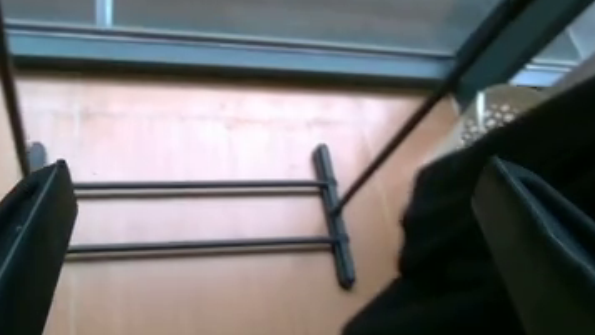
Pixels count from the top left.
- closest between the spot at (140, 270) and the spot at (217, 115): The spot at (140, 270)
